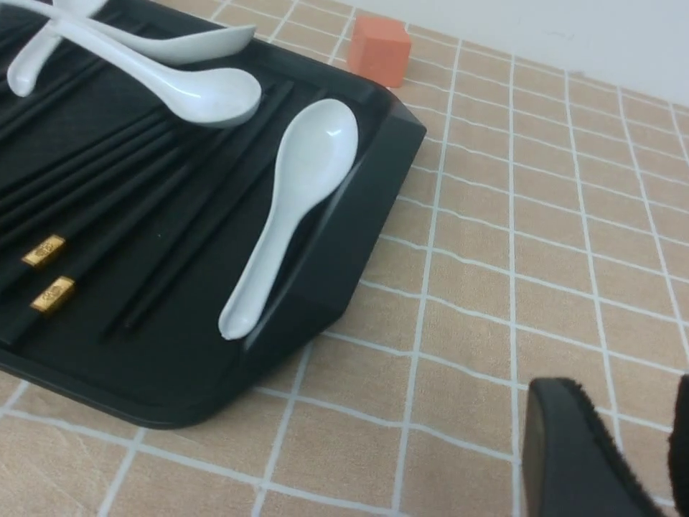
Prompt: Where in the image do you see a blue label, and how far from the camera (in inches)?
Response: No blue label in this image

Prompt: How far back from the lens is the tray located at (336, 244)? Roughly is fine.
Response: Roughly 12 in

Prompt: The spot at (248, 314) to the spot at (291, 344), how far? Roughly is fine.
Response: Roughly 1 in

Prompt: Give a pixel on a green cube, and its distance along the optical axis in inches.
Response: Green cube not visible

